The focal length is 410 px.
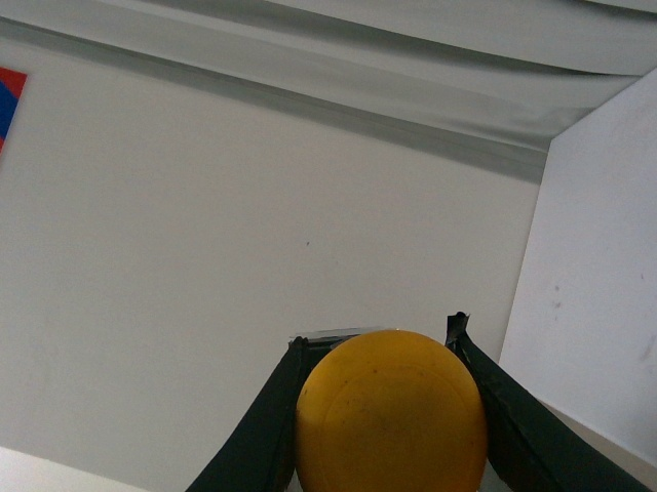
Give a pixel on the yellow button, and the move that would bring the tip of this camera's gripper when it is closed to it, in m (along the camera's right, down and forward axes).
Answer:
(390, 415), offset (0.003, 0.008, -0.026)

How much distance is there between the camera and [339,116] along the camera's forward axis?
32.02 inches

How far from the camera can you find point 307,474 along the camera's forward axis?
0.073m

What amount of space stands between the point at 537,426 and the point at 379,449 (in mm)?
27

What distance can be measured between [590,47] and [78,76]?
0.900 metres

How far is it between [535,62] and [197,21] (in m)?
0.525

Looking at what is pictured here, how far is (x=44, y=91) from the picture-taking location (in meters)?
0.818

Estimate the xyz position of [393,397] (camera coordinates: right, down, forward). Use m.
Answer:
(0.012, 0.027, 0.075)

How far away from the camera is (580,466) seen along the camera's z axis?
0.061 m

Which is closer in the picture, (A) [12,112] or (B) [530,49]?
(B) [530,49]

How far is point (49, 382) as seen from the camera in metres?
0.791

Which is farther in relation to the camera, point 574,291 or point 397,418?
point 574,291

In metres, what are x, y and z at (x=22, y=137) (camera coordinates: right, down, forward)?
(-0.618, -0.228, 0.814)

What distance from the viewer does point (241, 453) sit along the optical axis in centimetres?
6.4

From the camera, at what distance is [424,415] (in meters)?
0.075

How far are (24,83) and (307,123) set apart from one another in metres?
0.581

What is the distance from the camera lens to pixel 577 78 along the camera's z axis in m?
0.588

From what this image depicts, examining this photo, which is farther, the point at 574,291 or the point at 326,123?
the point at 326,123
